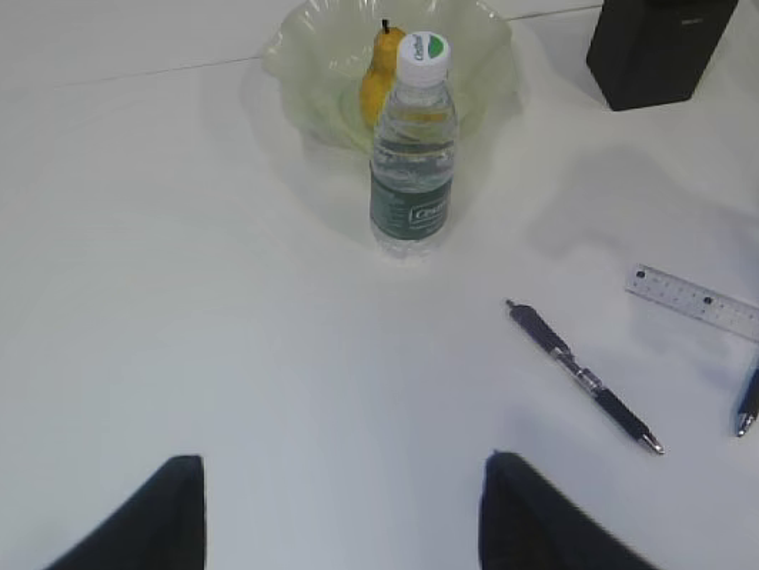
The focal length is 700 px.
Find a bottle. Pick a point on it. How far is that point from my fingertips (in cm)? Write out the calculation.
Where the fingertips would meet: at (342, 504), depth ≈ 12.0 cm
Bottle: at (418, 122), depth ≈ 44.8 cm
Ahead = object depth - fingertip depth = 44.8 - 12.0 = 32.8 cm
Right of the fingertips ≈ 5.5 cm
Down from the fingertips ≈ -15.7 cm
Total distance = √(ahead² + right² + down²) = √(32.8² + 5.5² + (-15.7)²) = 36.8 cm
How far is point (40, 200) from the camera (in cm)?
61.1
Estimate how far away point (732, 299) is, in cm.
52.1
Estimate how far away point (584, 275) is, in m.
0.542
